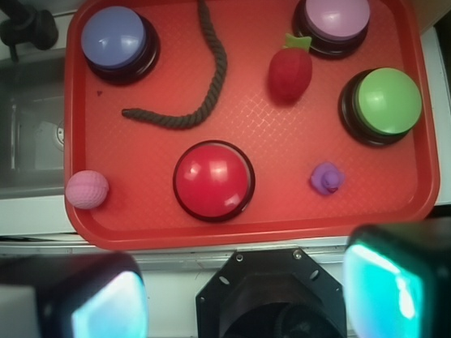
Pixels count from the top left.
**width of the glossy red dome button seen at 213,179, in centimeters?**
7.9

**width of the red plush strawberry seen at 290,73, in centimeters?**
4.5

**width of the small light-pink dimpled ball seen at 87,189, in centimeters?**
4.1

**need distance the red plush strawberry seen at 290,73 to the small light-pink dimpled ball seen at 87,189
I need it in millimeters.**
229

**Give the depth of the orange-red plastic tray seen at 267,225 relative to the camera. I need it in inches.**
11.0

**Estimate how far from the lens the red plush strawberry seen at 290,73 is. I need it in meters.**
0.260

